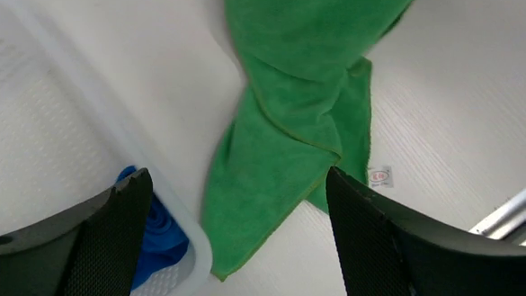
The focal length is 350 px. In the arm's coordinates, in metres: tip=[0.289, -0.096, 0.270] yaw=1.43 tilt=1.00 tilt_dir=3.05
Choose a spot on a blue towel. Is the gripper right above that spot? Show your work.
Blue towel: pixel (156, 243)
Spot straight below the gripper: (260, 172)
Error right in the image ≈ -0.099 m
Error up in the image ≈ -0.068 m
Image right, in the arm's axes = (cos(yaw), sin(yaw)) = (cos(1.43), sin(1.43)) = (0.140, 0.990)
Image up, in the arm's axes = (-sin(yaw), cos(yaw)) = (-0.990, 0.140)
Move = error right * image right + error up * image up = -0.099 * (0.140, 0.990) + (-0.068) * (-0.990, 0.140) = (0.053, -0.108) m
Goal = tip + move = (0.289, -0.096) + (0.053, -0.108) = (0.342, -0.204) m
Distance to move = sqrt(0.053^2 + (-0.108)^2) = 0.120 m
Lined up (within 0.02 m)? 0.120 >= 0.02, so no
